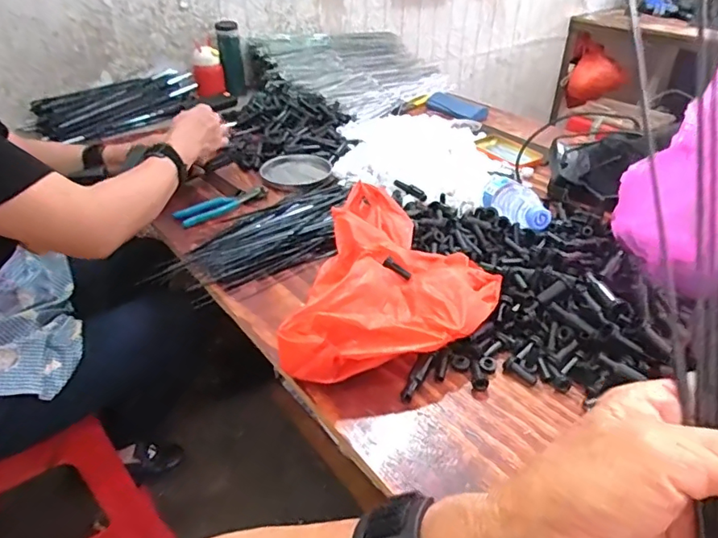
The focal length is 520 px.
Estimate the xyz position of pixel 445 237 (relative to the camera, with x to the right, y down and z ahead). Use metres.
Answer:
(0.120, -0.044, 0.723)

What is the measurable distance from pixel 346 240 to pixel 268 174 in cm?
42.5

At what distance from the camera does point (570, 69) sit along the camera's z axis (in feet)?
7.170

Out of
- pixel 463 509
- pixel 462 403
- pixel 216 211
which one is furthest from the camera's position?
pixel 216 211

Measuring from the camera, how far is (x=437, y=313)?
0.577m

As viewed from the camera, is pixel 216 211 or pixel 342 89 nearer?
pixel 216 211

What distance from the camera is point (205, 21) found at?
4.449 ft

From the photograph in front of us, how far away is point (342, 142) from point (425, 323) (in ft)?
2.012

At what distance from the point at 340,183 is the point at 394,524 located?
2.474 ft

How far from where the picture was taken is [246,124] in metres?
1.177

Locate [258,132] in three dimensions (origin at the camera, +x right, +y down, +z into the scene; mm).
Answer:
(-223, -303, 1150)

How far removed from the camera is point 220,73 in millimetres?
1331

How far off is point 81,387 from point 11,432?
0.111 m

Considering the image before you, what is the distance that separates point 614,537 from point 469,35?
1.928 m

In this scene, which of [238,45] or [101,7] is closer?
[101,7]

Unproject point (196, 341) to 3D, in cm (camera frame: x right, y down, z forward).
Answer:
(-33.7, 15.0, 107.5)

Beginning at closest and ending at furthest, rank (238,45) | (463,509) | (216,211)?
(463,509)
(216,211)
(238,45)

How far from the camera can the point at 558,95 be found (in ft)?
7.362

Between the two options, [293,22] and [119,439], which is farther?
[293,22]

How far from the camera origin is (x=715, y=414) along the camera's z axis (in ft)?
0.703

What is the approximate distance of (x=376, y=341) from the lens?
0.549m

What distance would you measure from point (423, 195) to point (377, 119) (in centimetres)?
37.3

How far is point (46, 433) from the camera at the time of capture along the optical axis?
2.765ft
